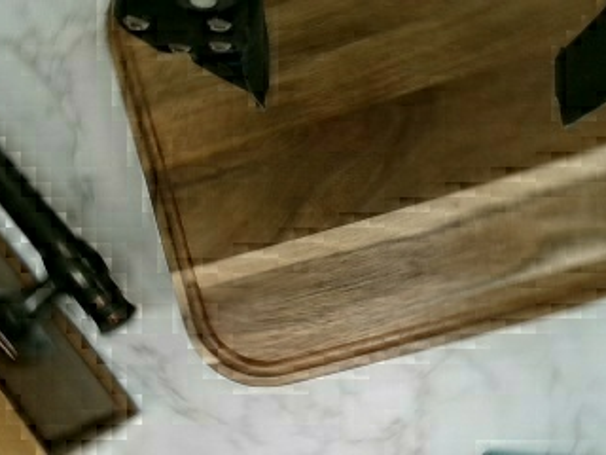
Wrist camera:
What distance separates the spot at pixel (385, 228) from the camera, in m?
Answer: Approximately 0.385 m
depth of the spot at pixel (533, 122)
Give it in m.
Answer: Approximately 0.393 m
Camera-to-spot at pixel (512, 169) range, in m?
Answer: Approximately 0.389 m
Find the depth of the spot at pixel (271, 135). Give it in m.
Answer: Approximately 0.395 m
Please tell me the depth of the spot at pixel (563, 435) as seen from the camera. Give it in m.
Answer: Approximately 0.379 m
The spot at pixel (328, 393) is how far from the camera, in m?
Answer: Approximately 0.386 m
